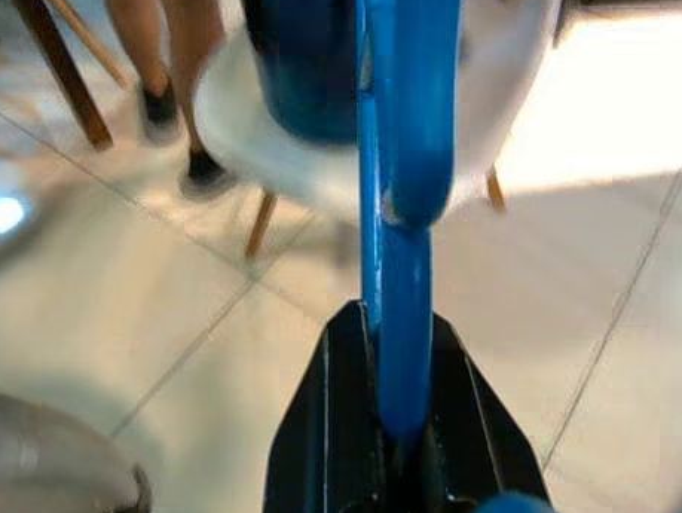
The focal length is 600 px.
Which is farther from the spot the photo was taken from, the surface at (217, 232) or the surface at (514, 460)? Tell me briefly. The surface at (217, 232) sits farther back.
I want to know how far the surface at (257, 238) is from the camera. A rough figure will do. Tell me briefly. 1145 millimeters, roughly.
Please report the distance between the lens and the surface at (644, 281). A rough figure will do. Tell me briefly. 1070 millimeters, roughly.
Which one is more in the foreground, the surface at (364, 317) or the surface at (446, 143)? Tell me briefly. Looks like the surface at (446, 143).
What's the spatial distance between the surface at (446, 143) and the surface at (217, 232)? A rough figure will do. Tell me briefly. Around 1155 millimeters.
